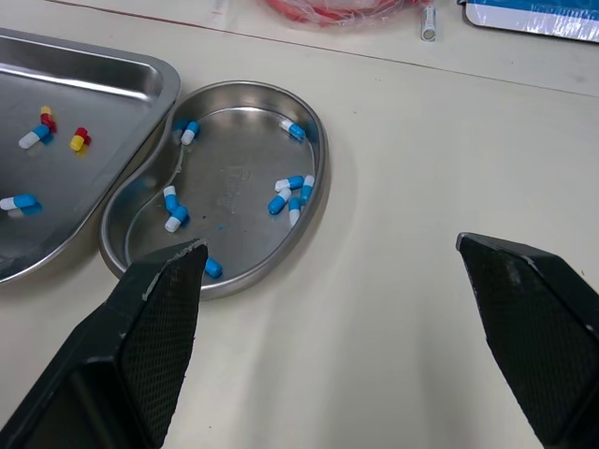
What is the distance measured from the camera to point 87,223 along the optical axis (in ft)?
0.663

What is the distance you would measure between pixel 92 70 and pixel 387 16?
0.887 ft

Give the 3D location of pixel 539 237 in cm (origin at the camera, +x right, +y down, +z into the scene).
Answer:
(15.2, 0.7, 22.9)

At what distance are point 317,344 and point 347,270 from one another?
4.6 cm

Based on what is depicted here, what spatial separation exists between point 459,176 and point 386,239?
80 mm

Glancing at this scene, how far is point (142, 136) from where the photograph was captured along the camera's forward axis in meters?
0.241

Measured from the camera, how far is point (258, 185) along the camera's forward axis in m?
0.247

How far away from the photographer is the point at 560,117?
0.980ft

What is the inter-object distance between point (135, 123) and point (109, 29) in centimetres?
14.7

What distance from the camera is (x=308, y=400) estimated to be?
17.2 cm

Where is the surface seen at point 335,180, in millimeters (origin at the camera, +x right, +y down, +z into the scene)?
(24, -31, 250)

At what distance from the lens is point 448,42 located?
1.183 ft

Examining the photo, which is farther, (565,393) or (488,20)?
(488,20)

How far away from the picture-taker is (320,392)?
0.174 m

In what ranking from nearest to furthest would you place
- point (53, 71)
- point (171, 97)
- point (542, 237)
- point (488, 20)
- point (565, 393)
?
point (565, 393), point (542, 237), point (171, 97), point (53, 71), point (488, 20)

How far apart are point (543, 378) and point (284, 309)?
0.139 metres

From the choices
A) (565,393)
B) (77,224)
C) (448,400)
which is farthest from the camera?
(77,224)

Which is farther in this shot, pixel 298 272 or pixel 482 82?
pixel 482 82

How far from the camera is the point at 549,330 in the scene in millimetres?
67

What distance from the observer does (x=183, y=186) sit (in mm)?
242

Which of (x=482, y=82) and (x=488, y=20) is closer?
(x=482, y=82)

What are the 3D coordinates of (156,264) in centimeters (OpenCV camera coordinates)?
(-3.0, 0.8, 7.6)

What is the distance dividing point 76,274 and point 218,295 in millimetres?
82
